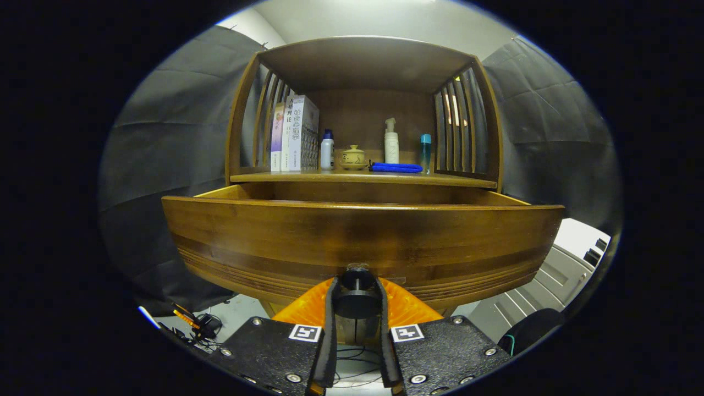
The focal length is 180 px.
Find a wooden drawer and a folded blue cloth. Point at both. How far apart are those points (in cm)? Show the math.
Wooden drawer: at (361, 236), depth ≈ 14.0 cm
Folded blue cloth: at (396, 167), depth ≈ 45.7 cm
Difference in the image plane ≈ 17.3 cm
Depth difference = 45.7 - 14.0 = 31.7 cm
Distance = √(difference in the image plane² + depth difference²) = √(17.3² + 31.7²) = 36.1 cm
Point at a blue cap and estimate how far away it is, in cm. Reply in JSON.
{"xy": [328, 134], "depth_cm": 48.9}
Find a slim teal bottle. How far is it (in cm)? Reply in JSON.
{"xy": [426, 152], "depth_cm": 51.2}
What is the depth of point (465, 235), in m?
0.136
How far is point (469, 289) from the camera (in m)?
0.149
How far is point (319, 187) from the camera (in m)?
0.396
